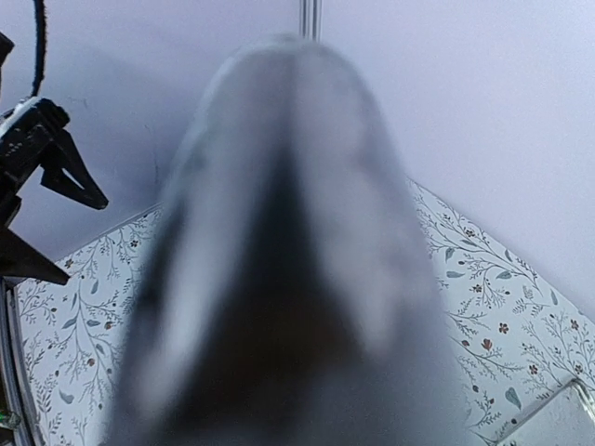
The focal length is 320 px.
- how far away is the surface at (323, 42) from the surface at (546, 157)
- approximately 464 millimeters
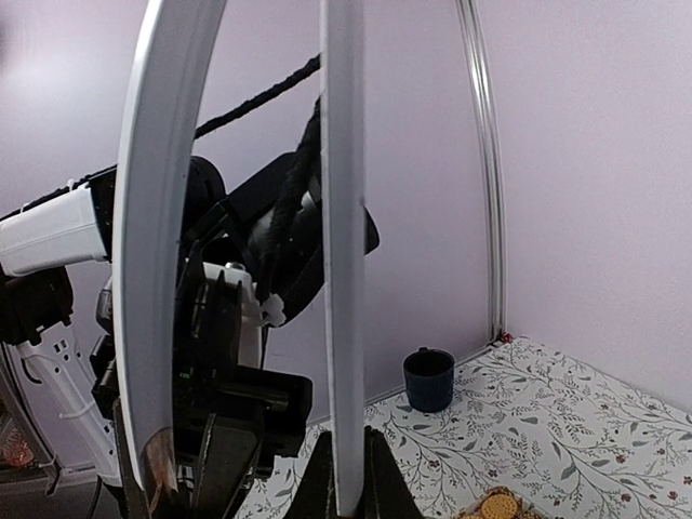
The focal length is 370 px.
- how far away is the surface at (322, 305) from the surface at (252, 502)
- approximately 356 millimeters
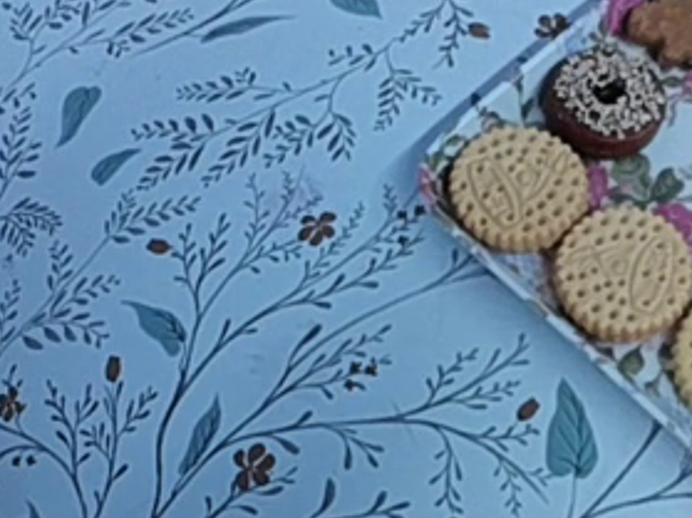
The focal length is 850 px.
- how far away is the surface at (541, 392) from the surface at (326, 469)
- approximately 76 millimeters
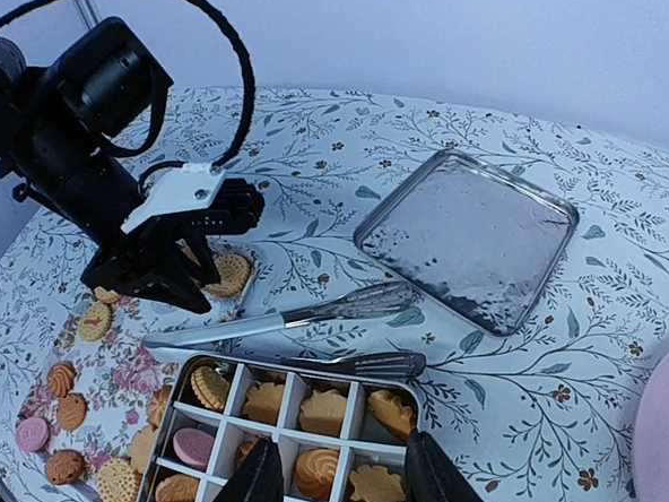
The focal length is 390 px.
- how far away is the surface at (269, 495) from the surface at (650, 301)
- approximately 385 millimeters
